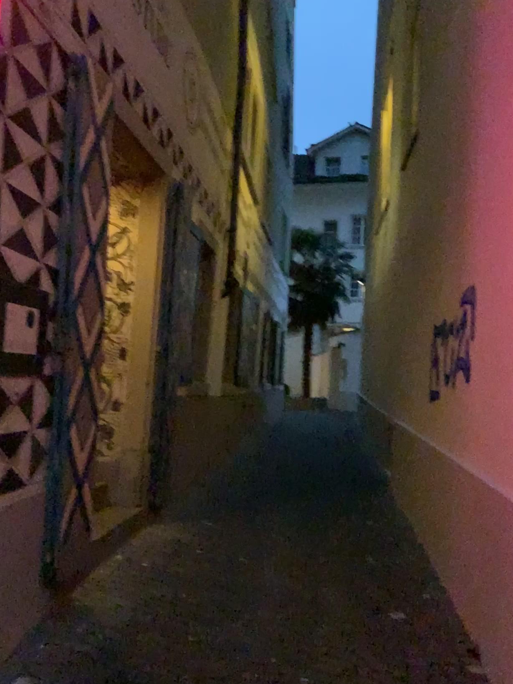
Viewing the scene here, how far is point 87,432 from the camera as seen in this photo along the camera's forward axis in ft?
11.4

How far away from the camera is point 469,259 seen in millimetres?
3796

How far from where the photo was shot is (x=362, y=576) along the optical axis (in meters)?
4.17

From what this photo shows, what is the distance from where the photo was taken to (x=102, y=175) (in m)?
3.46

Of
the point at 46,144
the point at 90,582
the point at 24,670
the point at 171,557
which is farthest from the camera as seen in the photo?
the point at 171,557

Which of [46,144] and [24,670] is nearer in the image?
[24,670]

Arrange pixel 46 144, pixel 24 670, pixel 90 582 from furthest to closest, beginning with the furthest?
pixel 90 582, pixel 46 144, pixel 24 670

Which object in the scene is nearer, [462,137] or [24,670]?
[24,670]

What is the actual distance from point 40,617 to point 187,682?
2.71 ft

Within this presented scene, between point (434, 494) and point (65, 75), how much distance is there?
3.34m

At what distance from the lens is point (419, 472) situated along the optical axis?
4.96 m

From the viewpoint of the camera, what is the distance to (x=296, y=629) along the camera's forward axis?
3.38m

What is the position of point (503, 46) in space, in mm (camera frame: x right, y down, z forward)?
(1202, -1436, 3287)

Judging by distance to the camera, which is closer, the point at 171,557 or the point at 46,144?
the point at 46,144

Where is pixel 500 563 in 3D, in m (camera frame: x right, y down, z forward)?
(1.04, 0.94, 2.83)

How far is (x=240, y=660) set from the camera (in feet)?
9.90

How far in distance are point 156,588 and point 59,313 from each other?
1707 mm

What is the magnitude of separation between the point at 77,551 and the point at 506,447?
222 centimetres

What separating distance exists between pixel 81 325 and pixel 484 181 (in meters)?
2.25

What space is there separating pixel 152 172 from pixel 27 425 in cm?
242

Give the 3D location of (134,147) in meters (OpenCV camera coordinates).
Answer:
(-0.81, -1.29, 4.41)

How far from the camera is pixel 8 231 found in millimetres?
2747

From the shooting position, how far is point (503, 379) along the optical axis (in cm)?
322
